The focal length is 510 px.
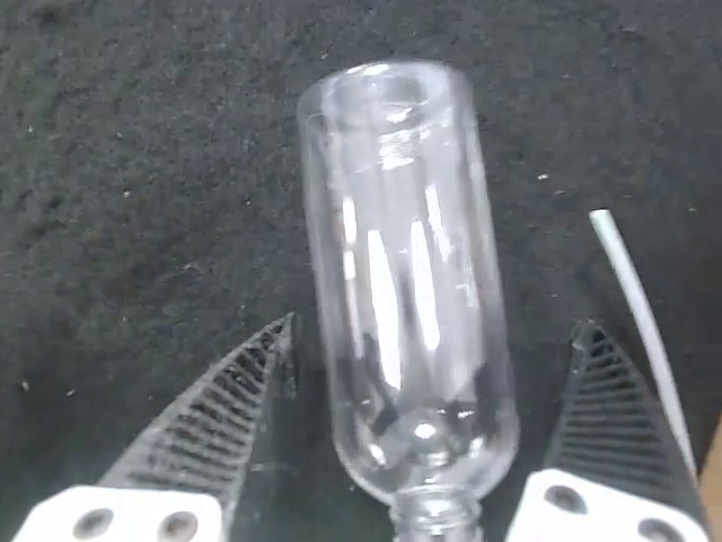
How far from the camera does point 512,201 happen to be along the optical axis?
0.470 ft

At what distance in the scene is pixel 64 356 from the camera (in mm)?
143

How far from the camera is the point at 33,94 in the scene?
0.151 metres

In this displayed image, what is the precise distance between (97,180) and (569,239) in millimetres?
134

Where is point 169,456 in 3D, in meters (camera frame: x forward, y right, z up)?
(0.097, -0.035, -0.036)

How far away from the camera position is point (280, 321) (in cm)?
14.0

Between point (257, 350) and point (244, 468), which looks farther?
point (257, 350)

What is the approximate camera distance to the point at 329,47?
5.90 inches

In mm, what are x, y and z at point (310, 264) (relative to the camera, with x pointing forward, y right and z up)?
(142, -12, 0)

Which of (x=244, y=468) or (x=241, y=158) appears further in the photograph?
(x=241, y=158)

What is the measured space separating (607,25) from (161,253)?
143 mm

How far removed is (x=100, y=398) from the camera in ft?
0.462

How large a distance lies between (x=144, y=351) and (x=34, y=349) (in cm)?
3.1

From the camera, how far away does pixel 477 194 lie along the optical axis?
0.141m

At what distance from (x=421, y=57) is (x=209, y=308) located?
0.094m

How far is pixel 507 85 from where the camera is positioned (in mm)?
147

